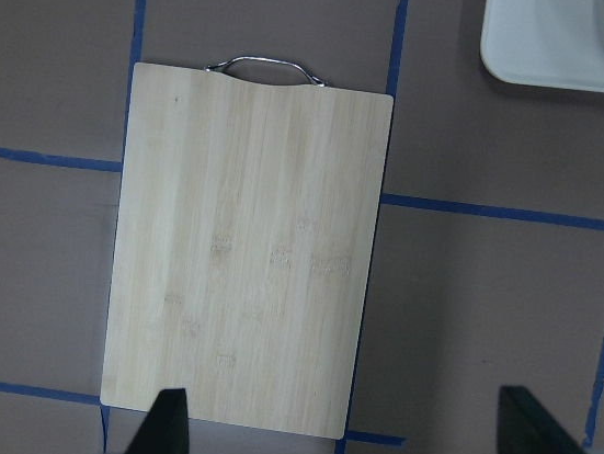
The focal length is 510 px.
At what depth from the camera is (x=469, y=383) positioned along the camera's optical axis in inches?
19.60

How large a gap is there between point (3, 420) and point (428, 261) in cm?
45.7

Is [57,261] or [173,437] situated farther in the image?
[57,261]

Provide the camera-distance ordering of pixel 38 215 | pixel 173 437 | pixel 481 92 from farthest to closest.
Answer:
pixel 38 215 → pixel 481 92 → pixel 173 437

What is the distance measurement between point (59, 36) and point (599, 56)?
19.45 inches

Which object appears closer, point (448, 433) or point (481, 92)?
point (481, 92)

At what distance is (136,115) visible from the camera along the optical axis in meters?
0.469

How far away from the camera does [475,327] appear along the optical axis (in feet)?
1.607

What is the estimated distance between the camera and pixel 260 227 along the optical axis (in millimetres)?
478

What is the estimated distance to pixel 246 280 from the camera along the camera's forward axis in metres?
0.485

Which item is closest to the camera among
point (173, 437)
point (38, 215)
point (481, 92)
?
point (173, 437)

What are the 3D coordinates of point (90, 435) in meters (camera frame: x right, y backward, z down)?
(-0.215, -0.519, 0.212)

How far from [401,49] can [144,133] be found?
25.0 cm

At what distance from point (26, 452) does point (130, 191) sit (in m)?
0.296

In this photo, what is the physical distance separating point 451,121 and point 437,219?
9.2cm

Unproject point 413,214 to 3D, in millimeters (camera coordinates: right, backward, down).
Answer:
(105, -478, -12)

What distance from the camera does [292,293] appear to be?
1.593 feet

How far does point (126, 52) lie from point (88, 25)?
0.043m

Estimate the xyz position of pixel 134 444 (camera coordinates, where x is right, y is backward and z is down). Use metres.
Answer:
(-0.038, -0.116, 0.049)

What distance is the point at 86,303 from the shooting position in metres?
0.501

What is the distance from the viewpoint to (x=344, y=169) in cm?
46.9

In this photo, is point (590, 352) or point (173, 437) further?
point (590, 352)

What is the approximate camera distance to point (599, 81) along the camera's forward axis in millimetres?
454
